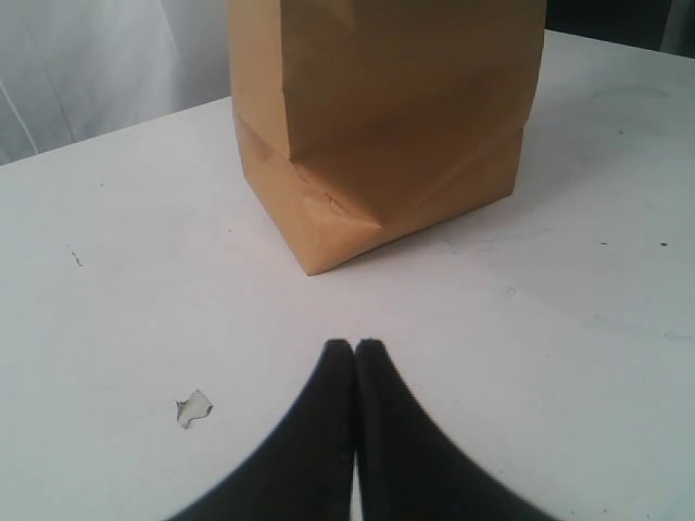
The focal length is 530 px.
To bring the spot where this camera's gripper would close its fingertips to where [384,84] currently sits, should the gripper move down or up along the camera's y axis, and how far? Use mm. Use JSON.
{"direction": "up", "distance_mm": 127}

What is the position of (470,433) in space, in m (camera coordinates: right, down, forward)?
(0.068, 0.107, 0.292)

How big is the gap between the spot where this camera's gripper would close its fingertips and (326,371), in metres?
0.022

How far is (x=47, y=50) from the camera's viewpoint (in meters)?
0.689

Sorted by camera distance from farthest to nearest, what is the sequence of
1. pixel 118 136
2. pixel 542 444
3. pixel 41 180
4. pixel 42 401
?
pixel 118 136
pixel 41 180
pixel 42 401
pixel 542 444

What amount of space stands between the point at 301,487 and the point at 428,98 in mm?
334

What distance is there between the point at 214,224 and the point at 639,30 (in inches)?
37.07

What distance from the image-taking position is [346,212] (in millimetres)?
376

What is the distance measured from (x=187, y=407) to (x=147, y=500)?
5.9 cm

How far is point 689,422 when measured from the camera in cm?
28.5

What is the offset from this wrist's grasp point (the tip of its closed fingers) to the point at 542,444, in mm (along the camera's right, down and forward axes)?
(101, 77, 162)

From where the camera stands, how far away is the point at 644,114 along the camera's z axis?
61.7 centimetres

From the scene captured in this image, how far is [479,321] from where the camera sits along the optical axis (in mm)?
362

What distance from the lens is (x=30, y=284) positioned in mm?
446

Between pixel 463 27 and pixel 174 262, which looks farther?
pixel 174 262

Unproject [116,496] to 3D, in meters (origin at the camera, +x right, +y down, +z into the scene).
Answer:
(-0.119, 0.135, 0.281)

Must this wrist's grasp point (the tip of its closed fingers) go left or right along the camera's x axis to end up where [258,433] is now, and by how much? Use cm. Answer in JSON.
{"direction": "left", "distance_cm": 5.1}

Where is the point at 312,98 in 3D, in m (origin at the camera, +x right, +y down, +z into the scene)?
(-0.021, -0.085, 0.330)

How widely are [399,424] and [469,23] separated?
13.07 inches

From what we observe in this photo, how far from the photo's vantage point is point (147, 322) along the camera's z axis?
39.4cm

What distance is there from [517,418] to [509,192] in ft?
0.823

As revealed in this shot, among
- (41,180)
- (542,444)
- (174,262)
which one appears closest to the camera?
(542,444)

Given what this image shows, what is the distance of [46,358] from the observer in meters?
0.372

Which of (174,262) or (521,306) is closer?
(521,306)

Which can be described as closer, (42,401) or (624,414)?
(624,414)

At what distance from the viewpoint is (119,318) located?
1.314ft
